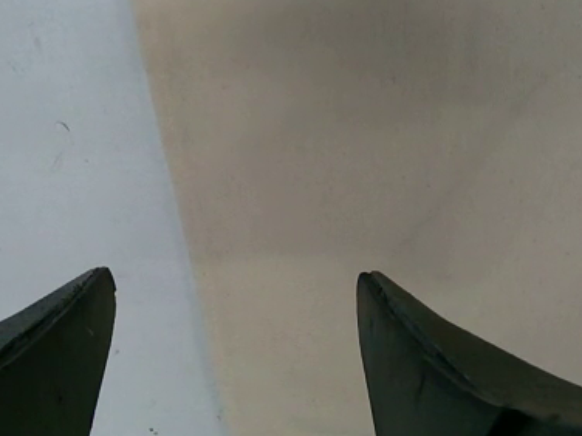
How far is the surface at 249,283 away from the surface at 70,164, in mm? ~85 mm
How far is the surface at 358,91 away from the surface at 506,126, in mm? ~49 mm
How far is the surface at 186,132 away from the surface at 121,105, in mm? ~26 mm
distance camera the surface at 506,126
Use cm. ~19.8 cm
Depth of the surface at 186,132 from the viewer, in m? ~0.217 m
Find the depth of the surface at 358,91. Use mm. ~200 mm
